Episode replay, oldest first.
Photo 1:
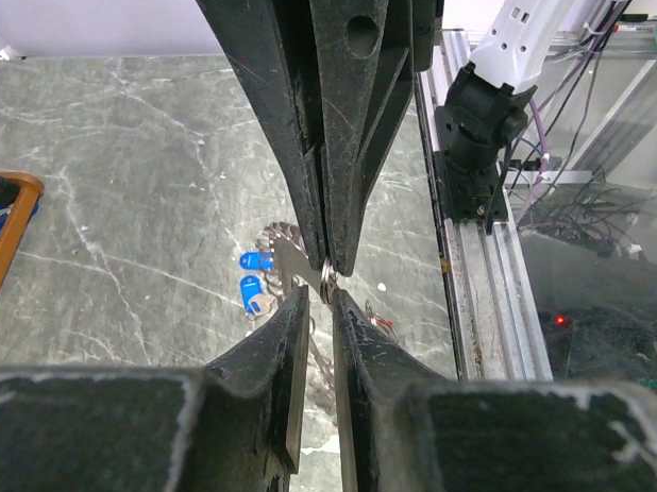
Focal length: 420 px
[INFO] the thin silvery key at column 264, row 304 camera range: 18.7 in
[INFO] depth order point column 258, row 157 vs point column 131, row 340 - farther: point column 258, row 157
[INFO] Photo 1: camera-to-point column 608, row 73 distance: 30.5 in
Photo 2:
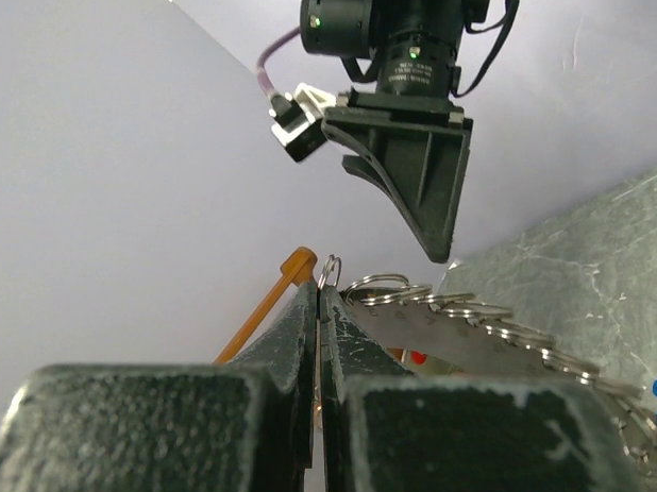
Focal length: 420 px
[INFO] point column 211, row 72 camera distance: 34.5 in
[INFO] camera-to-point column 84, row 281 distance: 24.6 in
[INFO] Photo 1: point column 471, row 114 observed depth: 17.9 in
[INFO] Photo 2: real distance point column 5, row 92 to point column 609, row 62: 36.7 in
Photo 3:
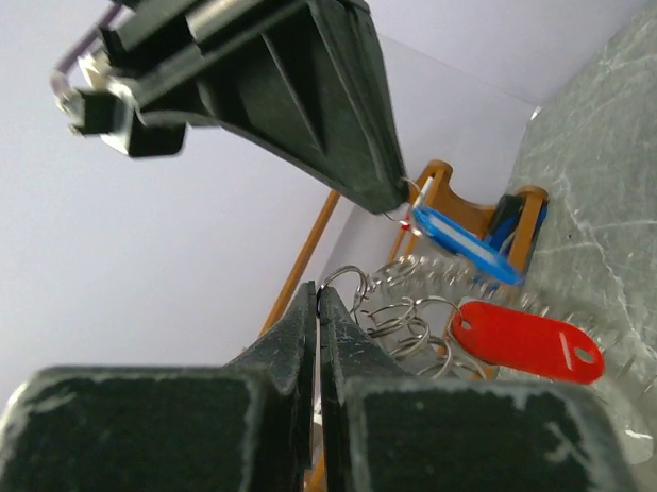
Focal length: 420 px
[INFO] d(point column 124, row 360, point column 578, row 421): 29.0 in
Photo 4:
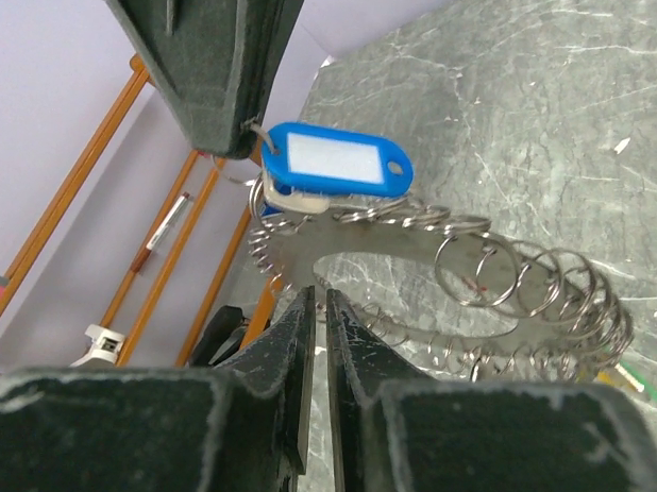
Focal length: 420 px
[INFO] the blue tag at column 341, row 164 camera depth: 4.8 in
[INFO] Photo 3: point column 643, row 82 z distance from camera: 19.7 in
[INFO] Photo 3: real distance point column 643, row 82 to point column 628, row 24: 7.3 in
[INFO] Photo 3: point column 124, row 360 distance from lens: 26.0 in
